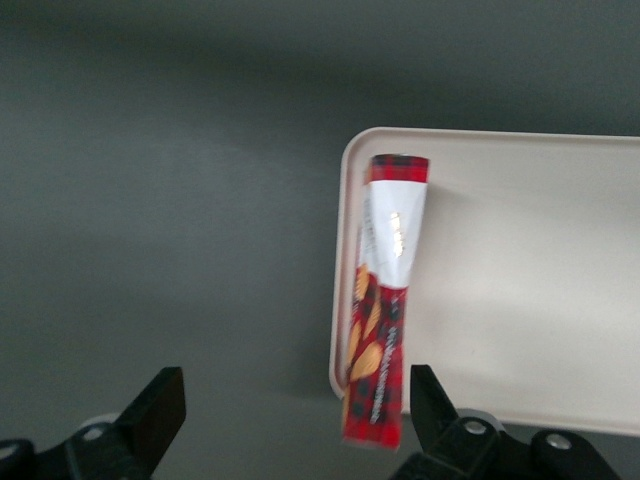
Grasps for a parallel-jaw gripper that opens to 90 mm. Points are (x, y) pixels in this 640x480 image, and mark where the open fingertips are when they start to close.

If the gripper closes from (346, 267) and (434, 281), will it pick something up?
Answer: Yes

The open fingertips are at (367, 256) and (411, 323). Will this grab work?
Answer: No

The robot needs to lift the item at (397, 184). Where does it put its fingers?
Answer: [[351, 278], [428, 301]]

